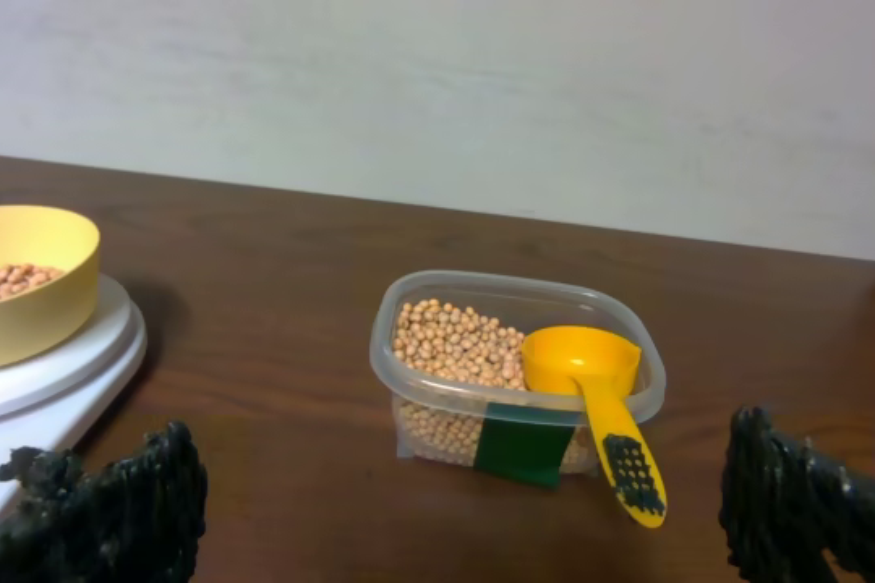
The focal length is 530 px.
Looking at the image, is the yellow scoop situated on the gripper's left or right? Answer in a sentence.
To line up with the yellow scoop, the gripper must shift right.

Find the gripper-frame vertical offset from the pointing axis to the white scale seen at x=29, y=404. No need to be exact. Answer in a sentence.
In the gripper frame, the vertical correction needed to align with the white scale seen at x=29, y=404 is 9 cm down.

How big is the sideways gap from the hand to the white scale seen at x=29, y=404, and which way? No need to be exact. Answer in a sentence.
Measured left/right from the fingertips, the white scale sits 22 cm to the left.

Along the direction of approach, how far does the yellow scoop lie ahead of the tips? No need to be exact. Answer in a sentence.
In the gripper's forward direction, the gap from the tips to the yellow scoop measures 19 cm.

